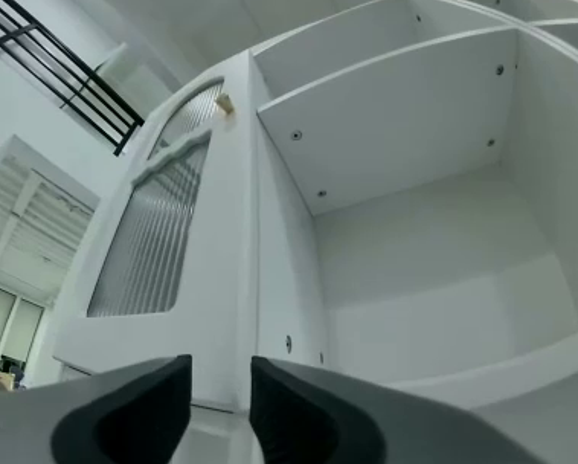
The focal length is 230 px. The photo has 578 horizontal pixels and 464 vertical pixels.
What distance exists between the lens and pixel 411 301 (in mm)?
341

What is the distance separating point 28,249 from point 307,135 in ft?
13.14

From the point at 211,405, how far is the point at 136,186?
364 mm

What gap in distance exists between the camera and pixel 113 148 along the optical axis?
173.4 centimetres

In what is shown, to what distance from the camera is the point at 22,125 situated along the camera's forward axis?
77.1 cm

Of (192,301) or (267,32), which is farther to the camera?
(267,32)

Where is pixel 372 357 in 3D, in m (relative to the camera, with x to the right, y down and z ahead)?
(0.130, 0.178, 0.317)

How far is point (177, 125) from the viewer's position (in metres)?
0.41

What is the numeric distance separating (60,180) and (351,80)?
1881 mm

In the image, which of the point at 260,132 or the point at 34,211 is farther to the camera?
the point at 34,211

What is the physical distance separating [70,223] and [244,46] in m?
3.77

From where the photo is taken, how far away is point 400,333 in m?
0.32

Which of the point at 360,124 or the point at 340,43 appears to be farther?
the point at 340,43

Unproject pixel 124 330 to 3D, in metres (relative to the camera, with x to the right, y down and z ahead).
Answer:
(-0.137, 0.087, 0.154)

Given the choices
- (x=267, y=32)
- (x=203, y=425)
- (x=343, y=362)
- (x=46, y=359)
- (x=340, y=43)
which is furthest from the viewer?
(x=267, y=32)

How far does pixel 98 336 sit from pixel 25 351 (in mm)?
7379

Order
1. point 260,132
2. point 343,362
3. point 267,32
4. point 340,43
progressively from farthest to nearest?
point 267,32 → point 340,43 → point 343,362 → point 260,132

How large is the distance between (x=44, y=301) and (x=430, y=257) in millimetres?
6682

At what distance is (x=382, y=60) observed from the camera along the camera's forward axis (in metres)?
0.26

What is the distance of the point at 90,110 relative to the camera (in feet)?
5.13

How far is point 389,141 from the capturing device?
355mm

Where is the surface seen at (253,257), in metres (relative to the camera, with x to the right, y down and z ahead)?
(-0.024, 0.018, 0.163)

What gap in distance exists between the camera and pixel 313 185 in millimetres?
419
